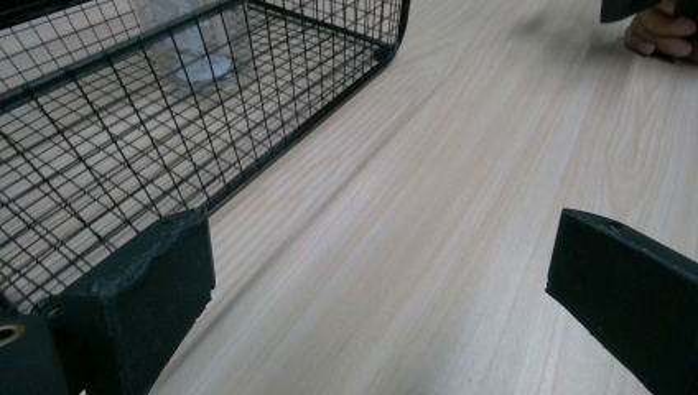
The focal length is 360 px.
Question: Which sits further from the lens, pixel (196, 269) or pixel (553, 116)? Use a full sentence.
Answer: Between pixel (553, 116) and pixel (196, 269), the more distant from the lens is pixel (553, 116).

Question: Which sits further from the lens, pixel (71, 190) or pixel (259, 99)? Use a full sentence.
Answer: Between pixel (259, 99) and pixel (71, 190), the more distant from the lens is pixel (259, 99).

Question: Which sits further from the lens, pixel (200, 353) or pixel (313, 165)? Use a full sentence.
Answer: Between pixel (313, 165) and pixel (200, 353), the more distant from the lens is pixel (313, 165).

